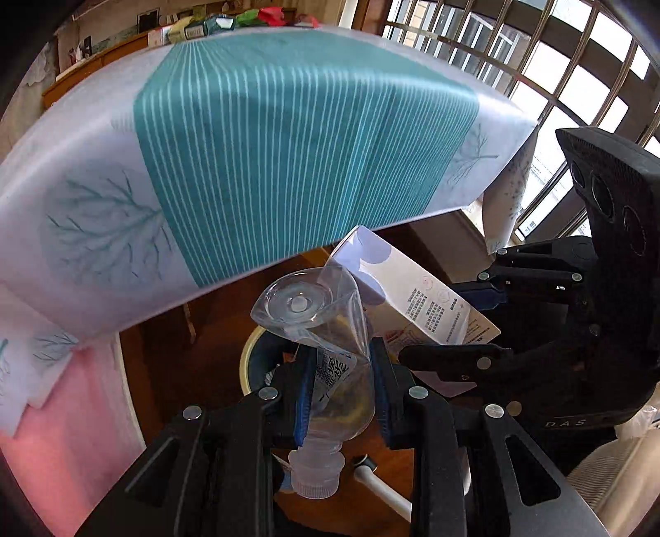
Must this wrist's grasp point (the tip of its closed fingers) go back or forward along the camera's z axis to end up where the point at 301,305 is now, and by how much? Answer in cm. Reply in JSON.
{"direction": "back", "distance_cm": 2.3}

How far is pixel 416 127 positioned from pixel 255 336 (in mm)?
405

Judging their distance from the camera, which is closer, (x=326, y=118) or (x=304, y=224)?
(x=326, y=118)

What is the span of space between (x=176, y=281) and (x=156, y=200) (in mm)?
73

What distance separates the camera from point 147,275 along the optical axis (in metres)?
0.133

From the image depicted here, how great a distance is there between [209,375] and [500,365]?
68.0cm

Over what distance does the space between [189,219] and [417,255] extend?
830 mm

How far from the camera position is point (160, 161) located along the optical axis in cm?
8.5

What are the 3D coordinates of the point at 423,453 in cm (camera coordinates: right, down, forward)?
(2.0, 4.0, 4.8)

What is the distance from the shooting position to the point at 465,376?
0.329 feet

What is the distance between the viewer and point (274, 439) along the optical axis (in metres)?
0.061

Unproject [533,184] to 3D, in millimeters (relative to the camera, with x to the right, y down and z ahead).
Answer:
(513, -263, 493)

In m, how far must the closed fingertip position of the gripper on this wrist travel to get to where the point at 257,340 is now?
0.353

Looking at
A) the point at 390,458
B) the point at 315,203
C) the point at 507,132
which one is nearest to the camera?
the point at 315,203

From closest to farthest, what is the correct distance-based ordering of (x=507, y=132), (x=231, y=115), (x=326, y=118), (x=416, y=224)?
(x=231, y=115)
(x=326, y=118)
(x=507, y=132)
(x=416, y=224)

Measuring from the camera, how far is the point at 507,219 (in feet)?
1.136

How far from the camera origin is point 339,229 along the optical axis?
21.6cm

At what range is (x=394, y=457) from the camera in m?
0.560

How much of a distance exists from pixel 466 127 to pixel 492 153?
84 mm

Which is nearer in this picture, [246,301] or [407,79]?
[407,79]

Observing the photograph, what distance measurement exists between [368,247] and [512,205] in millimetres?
343

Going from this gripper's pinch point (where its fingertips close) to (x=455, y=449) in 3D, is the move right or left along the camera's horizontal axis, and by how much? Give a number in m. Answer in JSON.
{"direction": "right", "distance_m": 0.028}

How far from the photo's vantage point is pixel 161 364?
55.9cm

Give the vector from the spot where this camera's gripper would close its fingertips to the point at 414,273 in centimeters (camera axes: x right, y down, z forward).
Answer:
(4.0, -4.1, 0.2)

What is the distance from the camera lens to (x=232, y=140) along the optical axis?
0.331ft

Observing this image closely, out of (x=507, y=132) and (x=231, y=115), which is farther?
(x=507, y=132)

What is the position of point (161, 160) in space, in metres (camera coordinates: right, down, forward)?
(-0.083, -0.057, 0.085)
